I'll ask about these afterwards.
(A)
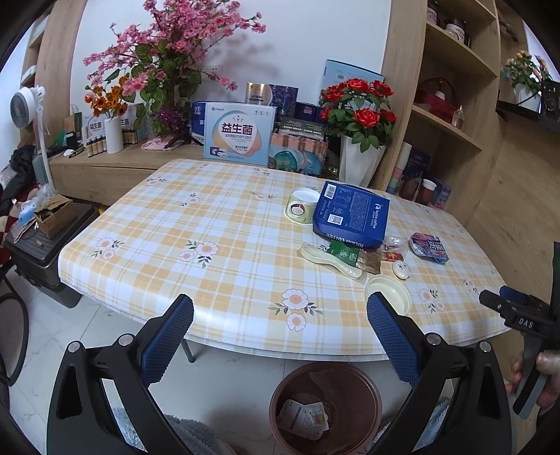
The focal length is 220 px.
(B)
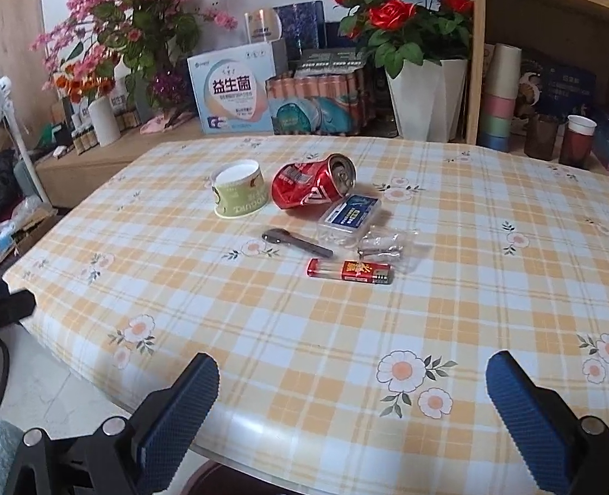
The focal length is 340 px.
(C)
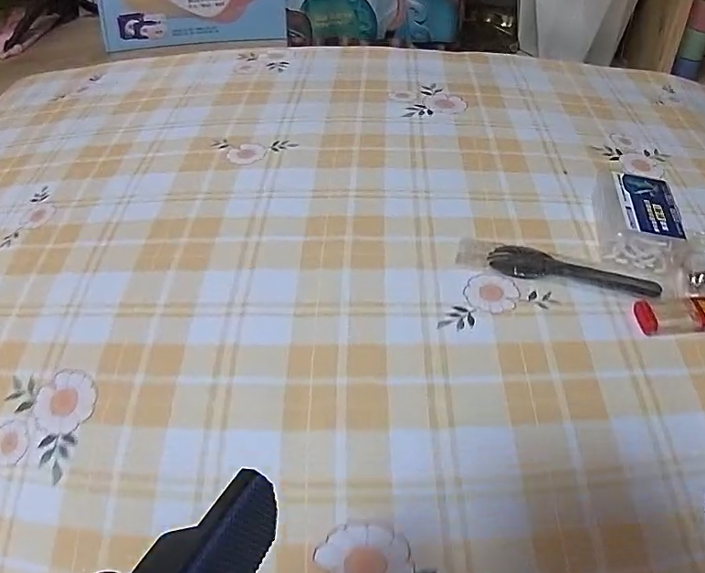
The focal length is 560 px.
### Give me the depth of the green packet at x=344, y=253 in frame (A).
Approximately 382 millimetres.

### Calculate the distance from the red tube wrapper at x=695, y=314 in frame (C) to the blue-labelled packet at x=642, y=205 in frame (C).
Approximately 82 millimetres.

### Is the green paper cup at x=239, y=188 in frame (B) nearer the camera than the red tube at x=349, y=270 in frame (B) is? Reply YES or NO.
NO.

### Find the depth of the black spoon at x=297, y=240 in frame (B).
Approximately 388 millimetres.

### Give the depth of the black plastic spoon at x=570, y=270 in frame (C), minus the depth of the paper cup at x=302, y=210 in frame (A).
-144 millimetres.

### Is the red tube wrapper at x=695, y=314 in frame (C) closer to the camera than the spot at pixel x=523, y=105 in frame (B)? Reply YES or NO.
YES.

